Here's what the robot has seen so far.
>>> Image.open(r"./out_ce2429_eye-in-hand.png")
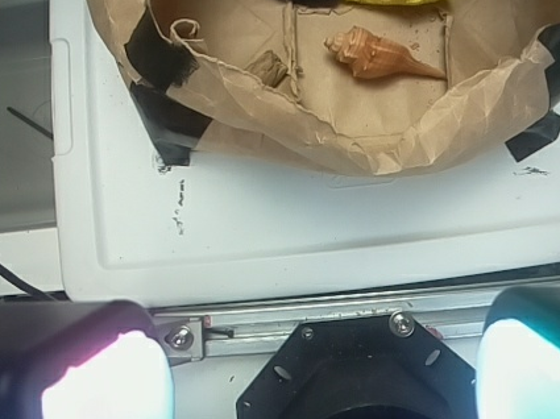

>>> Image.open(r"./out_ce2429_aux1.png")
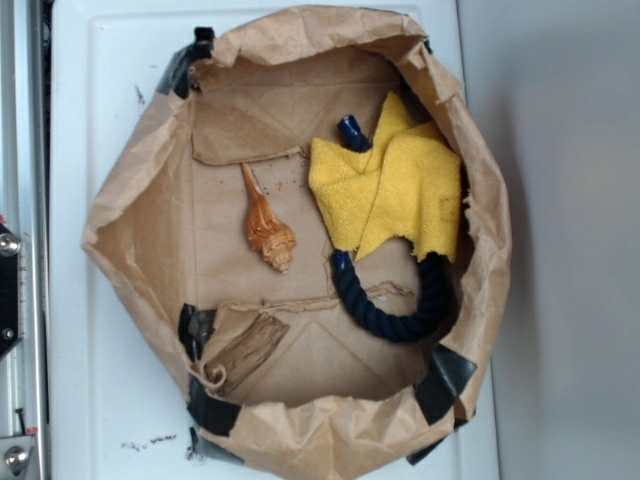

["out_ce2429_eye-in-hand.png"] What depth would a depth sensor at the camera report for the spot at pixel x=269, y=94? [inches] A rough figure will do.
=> About 6 inches.
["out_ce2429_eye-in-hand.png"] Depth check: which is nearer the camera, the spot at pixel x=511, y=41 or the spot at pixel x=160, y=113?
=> The spot at pixel x=160, y=113.
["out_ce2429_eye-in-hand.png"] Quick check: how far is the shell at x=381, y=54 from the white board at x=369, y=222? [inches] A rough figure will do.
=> About 4 inches.
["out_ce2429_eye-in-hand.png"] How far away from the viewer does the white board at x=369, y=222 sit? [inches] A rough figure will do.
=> About 11 inches.
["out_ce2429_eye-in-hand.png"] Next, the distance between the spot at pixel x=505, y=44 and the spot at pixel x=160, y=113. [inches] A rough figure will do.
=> About 9 inches.
